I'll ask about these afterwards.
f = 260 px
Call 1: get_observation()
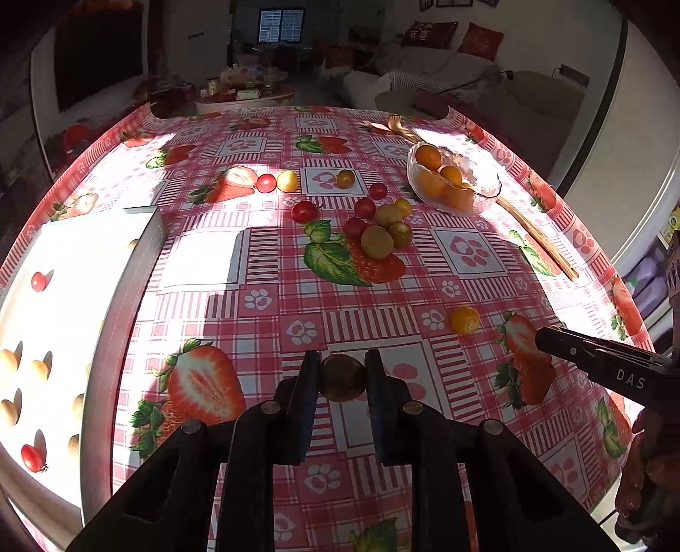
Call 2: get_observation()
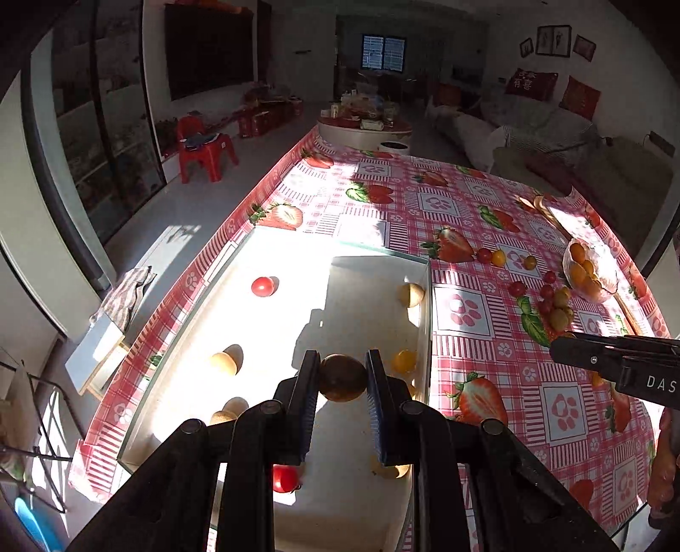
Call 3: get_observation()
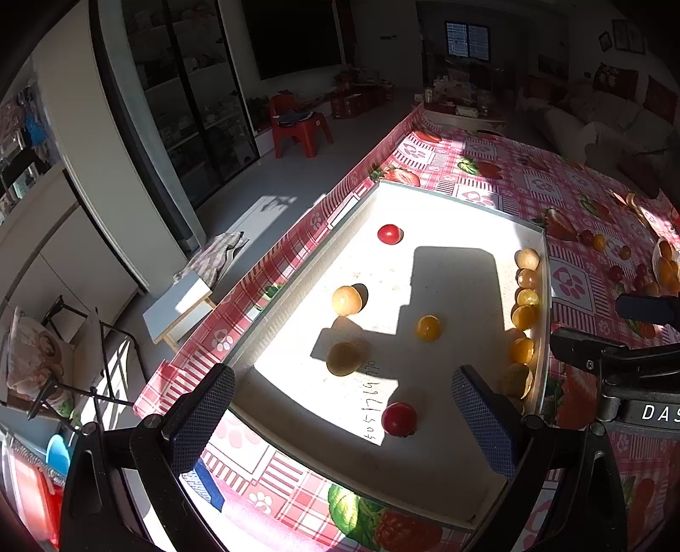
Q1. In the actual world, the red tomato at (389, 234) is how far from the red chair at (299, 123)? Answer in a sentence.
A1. The vector from the red tomato at (389, 234) to the red chair at (299, 123) has a length of 187.0 cm.

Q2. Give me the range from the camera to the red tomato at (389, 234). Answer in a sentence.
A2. Seen from the camera, the red tomato at (389, 234) lies at a depth of 25.6 cm.

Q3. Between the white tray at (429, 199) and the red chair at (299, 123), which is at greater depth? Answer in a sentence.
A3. In this photo, of the white tray at (429, 199) and the red chair at (299, 123), the more distant one is the red chair.

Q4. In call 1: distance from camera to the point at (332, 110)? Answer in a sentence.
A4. The photo places the point at (332, 110) at a depth of 49.7 cm.

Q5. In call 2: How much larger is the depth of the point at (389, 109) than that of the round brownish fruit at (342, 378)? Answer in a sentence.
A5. Along the depth axis, the point at (389, 109) lies beyond the round brownish fruit at (342, 378) by 158.7 cm.

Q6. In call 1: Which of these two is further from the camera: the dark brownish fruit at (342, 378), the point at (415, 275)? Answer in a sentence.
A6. Comparing how far the dark brownish fruit at (342, 378) and the point at (415, 275) are from the camera, the farther is the point at (415, 275).

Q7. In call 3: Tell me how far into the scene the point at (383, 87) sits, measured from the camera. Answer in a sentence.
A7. Relative to the camera, the point at (383, 87) sits at a depth of 290.4 cm.

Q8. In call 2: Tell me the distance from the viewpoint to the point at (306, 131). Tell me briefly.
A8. The point at (306, 131) is at a depth of 269.2 cm.

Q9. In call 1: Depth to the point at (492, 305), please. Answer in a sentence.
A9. The distance between the lens and the point at (492, 305) is 20.5 cm.

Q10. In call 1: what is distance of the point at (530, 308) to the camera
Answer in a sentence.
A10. From the lens, the point at (530, 308) is about 21.1 cm away.

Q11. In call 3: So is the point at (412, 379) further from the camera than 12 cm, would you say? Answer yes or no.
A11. Yes.

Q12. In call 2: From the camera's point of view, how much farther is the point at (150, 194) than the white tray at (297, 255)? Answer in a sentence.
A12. The range offset of the point at (150, 194) beyond the white tray at (297, 255) is 116.3 cm.

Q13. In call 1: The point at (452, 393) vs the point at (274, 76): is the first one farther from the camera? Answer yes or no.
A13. No.

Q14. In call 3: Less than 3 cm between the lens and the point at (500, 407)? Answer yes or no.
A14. No.

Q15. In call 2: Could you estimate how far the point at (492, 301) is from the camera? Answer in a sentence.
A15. The photo places the point at (492, 301) at a depth of 28.1 cm.

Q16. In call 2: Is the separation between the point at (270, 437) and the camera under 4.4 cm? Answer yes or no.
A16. No.

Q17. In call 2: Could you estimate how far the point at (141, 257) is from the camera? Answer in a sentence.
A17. Along the camera's viewing axis, the point at (141, 257) is 110.8 cm out.

